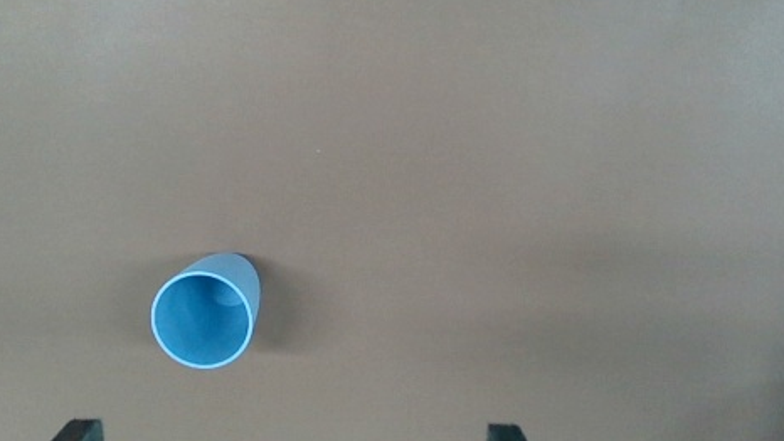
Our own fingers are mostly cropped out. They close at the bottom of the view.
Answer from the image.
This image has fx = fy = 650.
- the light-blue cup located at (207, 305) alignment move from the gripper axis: 10.7 centimetres to the left and 8.0 centimetres down
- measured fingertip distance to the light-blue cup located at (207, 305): 43.4 centimetres
